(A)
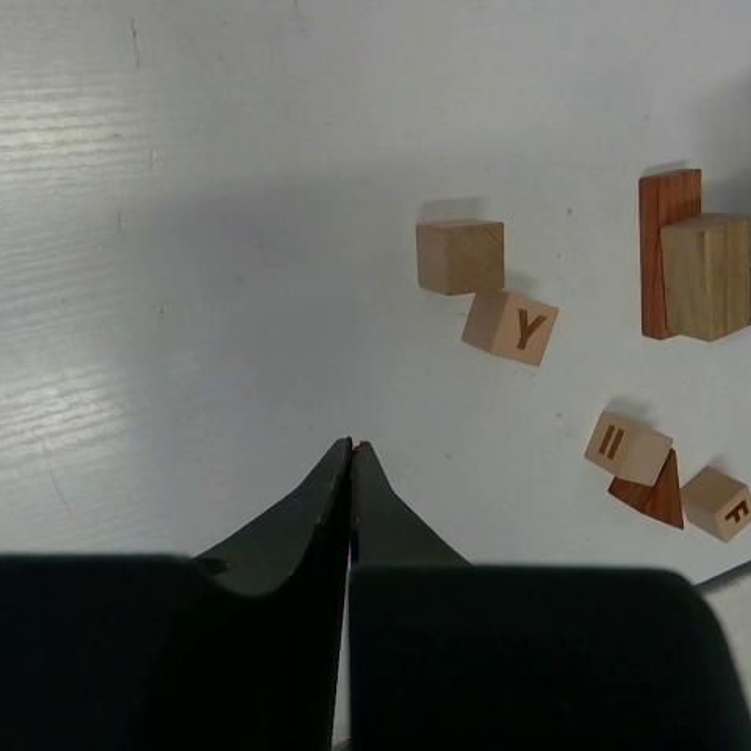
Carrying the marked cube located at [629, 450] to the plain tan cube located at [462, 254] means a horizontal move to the left in the frame.
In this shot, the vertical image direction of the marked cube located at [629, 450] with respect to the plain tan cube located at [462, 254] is down.
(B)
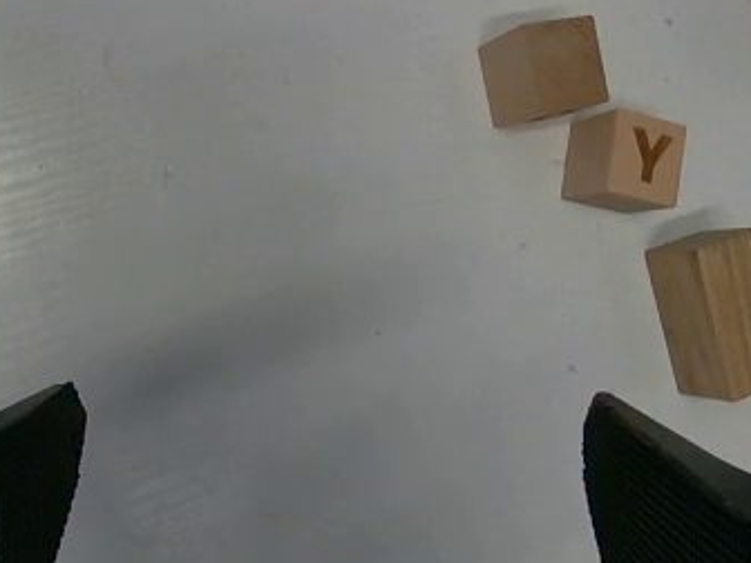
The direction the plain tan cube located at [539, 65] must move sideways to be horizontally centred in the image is left.
